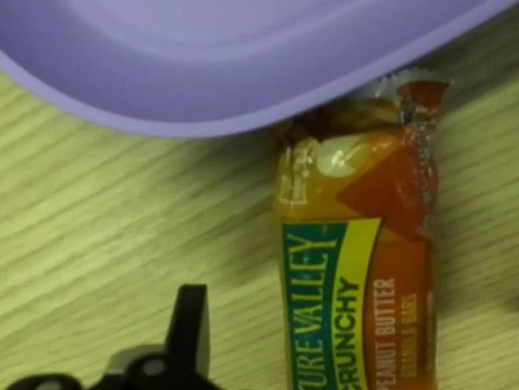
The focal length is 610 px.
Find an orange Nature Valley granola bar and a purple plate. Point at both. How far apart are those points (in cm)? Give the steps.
Orange Nature Valley granola bar: pixel (360, 278), depth ~ 15.3 cm
Purple plate: pixel (207, 100), depth ~ 15.0 cm
Gap across the image ~ 5.9 cm
Depth gap = 15.3 - 15.0 = 0.3 cm
Straight-line distance = sqrt(gap across the image**2 + depth gap**2) = sqrt(5.9**2 + 0.3**2) = 5.9 cm
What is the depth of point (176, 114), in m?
0.144
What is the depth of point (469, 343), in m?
0.184
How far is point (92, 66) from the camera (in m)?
0.154
